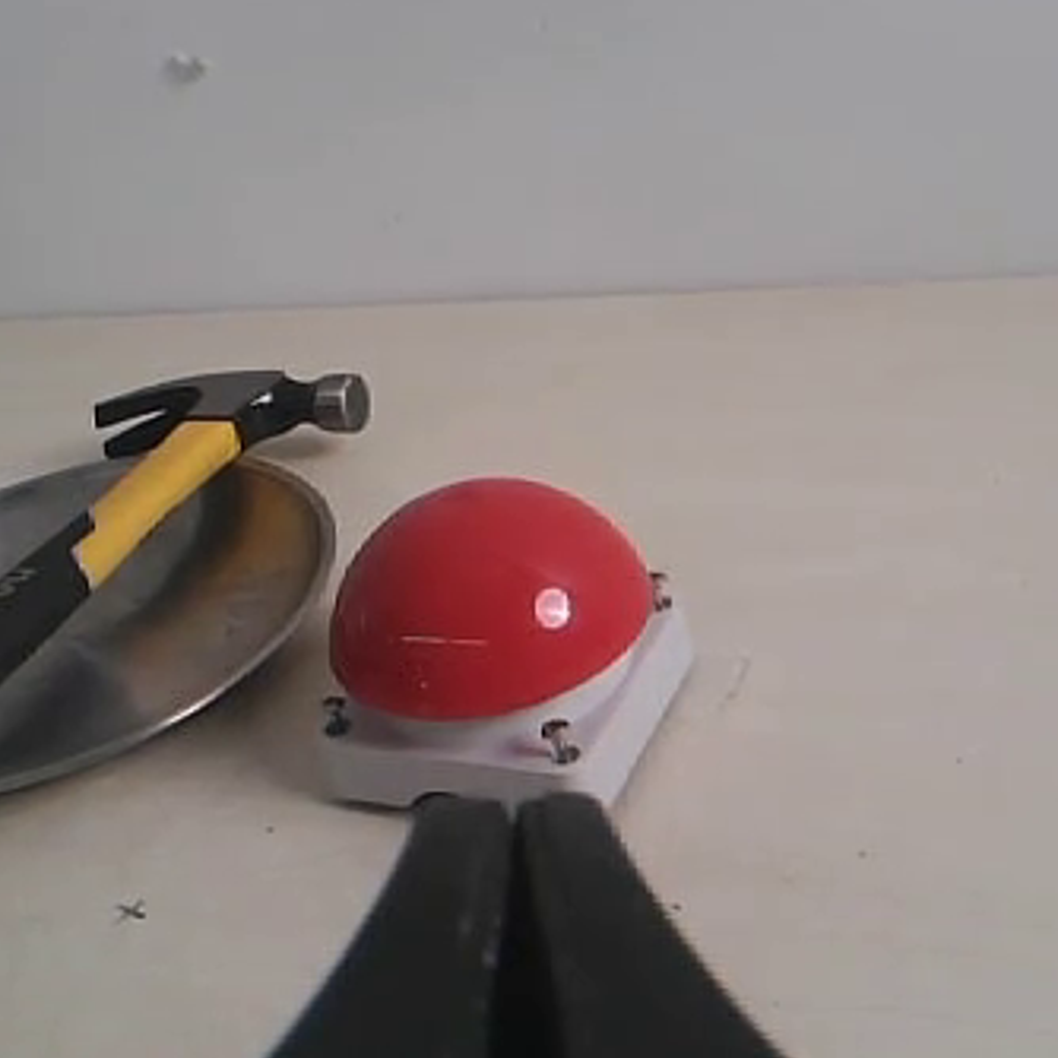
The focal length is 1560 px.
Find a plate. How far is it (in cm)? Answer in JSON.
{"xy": [223, 584], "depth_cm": 56.5}
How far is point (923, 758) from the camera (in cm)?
41.8
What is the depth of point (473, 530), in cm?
43.1
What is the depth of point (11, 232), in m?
0.822
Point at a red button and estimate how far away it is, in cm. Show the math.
Pixel: (495, 593)
Edge pixels: (337, 598), (650, 598)
Size in the image = 650 - 337 = 313 px
Real size ≈ 8.9 cm
Depth = focal length * real size / size in the image = 1560 * 8.9 / 313 = 44.4 cm
